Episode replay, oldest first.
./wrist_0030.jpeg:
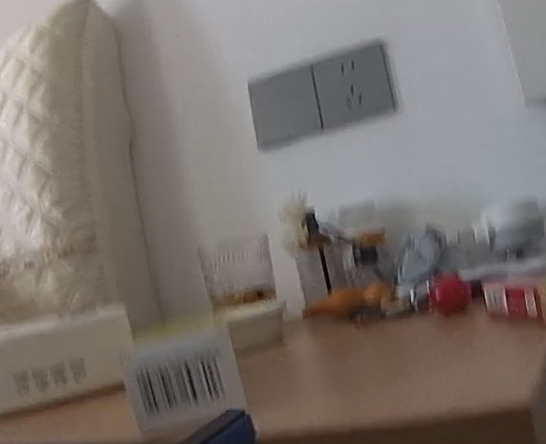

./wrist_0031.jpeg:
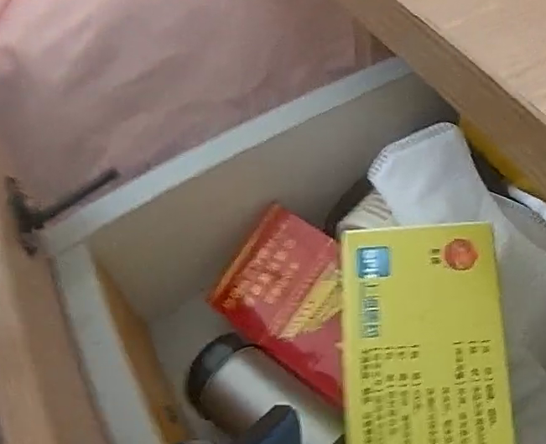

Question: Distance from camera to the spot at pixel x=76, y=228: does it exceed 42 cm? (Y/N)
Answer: N

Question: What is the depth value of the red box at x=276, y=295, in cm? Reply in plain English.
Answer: Measured from the camera, the red box at x=276, y=295 is 26.8 cm away.

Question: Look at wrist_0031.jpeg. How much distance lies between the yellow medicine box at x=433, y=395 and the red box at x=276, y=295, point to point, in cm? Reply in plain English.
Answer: Going straight from the yellow medicine box at x=433, y=395 to the red box at x=276, y=295 covers 9.8 cm.

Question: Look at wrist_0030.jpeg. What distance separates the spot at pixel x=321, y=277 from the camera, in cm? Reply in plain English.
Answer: The z-distance from the camera to the spot at pixel x=321, y=277 is 67.1 cm.

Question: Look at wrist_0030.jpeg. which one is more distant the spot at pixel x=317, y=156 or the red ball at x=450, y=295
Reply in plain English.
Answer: As for the spot at pixel x=317, y=156 and the red ball at x=450, y=295, the farther away is the spot at pixel x=317, y=156.

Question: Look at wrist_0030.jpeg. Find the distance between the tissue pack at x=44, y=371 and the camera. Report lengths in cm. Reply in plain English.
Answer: The range from the camera to the tissue pack at x=44, y=371 is 42.3 cm.

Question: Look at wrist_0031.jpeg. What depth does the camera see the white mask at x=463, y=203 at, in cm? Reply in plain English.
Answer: By my estimate, the white mask at x=463, y=203 is 24.2 cm from the camera.

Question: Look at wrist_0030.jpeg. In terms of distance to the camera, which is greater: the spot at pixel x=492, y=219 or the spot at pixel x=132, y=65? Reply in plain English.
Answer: Between the spot at pixel x=492, y=219 and the spot at pixel x=132, y=65, the greater distance from the camera belongs to the spot at pixel x=132, y=65.

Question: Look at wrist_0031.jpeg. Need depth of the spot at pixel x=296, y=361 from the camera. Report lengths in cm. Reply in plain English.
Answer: Along the camera's viewing axis, the spot at pixel x=296, y=361 is 25.3 cm out.

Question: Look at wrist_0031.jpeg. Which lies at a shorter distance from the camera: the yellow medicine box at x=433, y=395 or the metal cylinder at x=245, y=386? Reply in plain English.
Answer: Comparing how far the yellow medicine box at x=433, y=395 and the metal cylinder at x=245, y=386 are from the camera, the nearer is the yellow medicine box.

